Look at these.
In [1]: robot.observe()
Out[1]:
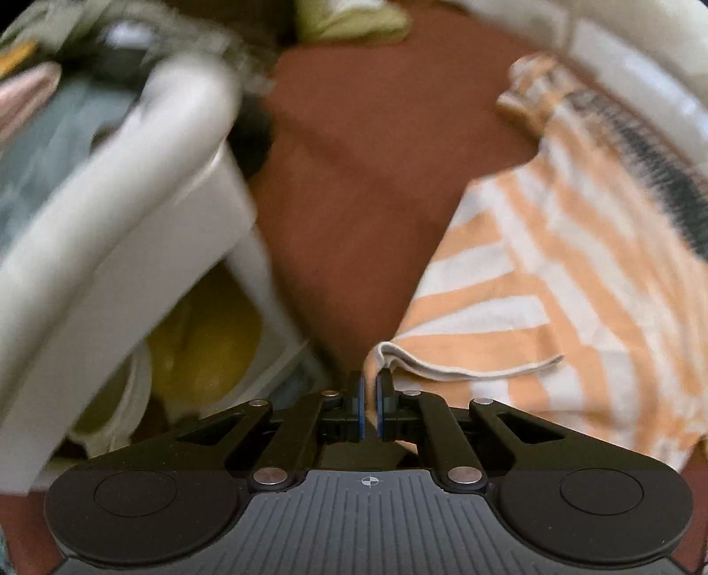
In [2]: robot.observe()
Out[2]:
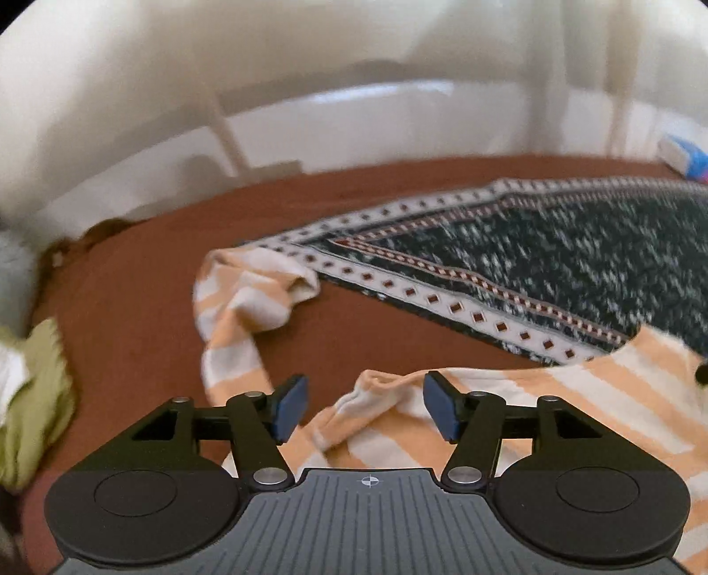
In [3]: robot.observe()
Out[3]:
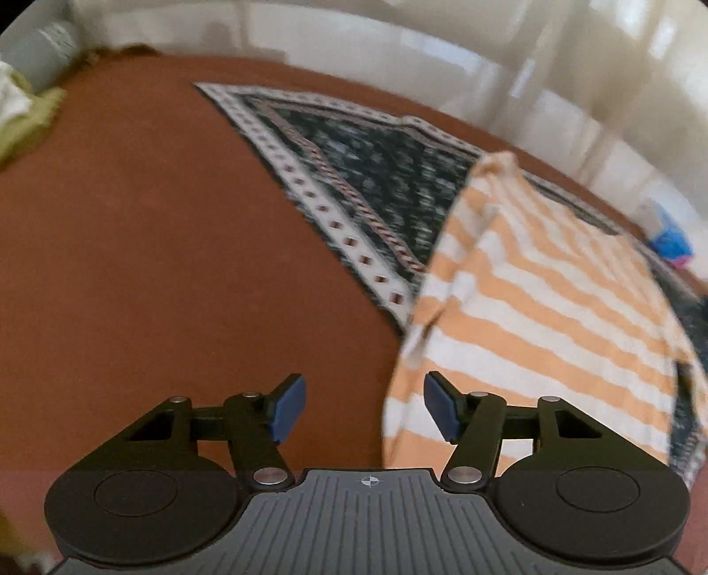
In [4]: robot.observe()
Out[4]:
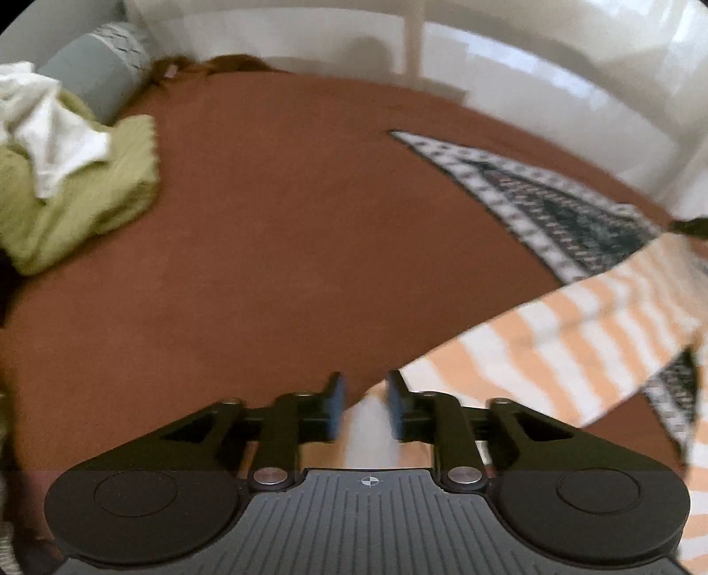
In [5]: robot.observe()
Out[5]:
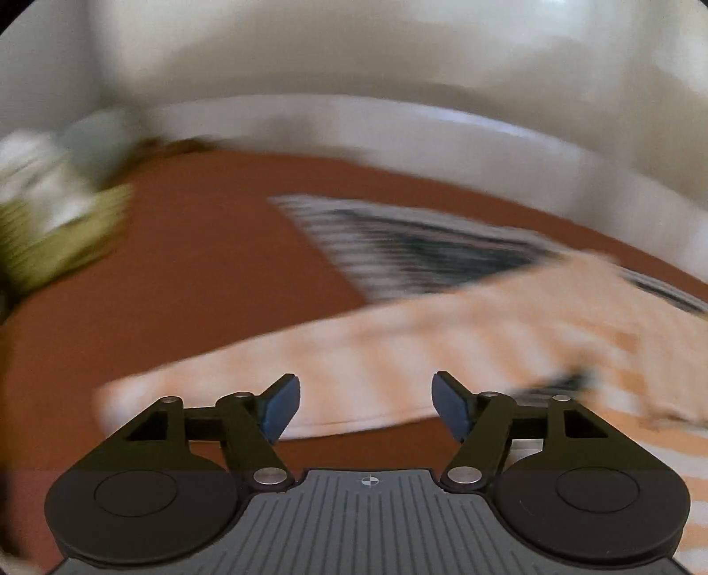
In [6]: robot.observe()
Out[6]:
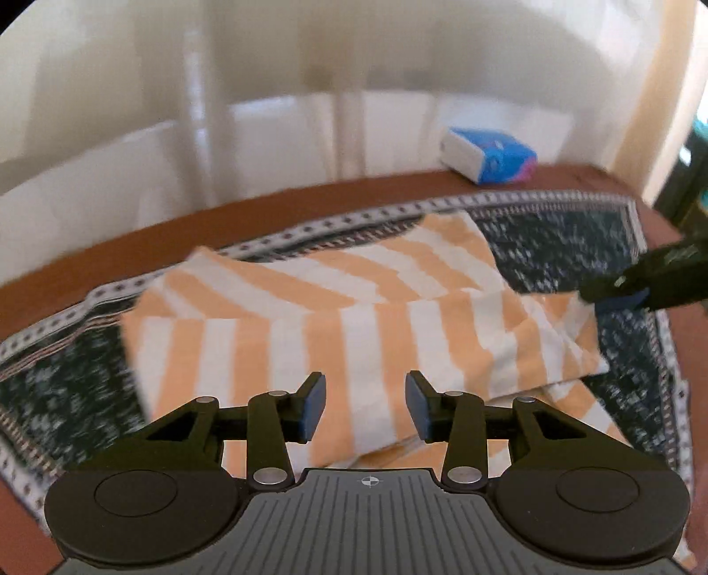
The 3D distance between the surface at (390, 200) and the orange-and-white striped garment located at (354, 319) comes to 212 mm.
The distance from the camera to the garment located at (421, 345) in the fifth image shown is 261 mm.
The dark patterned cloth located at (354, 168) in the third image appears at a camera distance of 355 mm.
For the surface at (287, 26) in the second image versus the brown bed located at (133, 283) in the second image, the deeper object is the brown bed located at (133, 283) in the second image.
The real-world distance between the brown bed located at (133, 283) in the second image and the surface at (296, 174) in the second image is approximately 264 mm.
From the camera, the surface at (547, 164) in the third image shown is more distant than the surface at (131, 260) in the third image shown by 222 mm.
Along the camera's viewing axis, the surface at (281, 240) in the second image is 337 mm out.
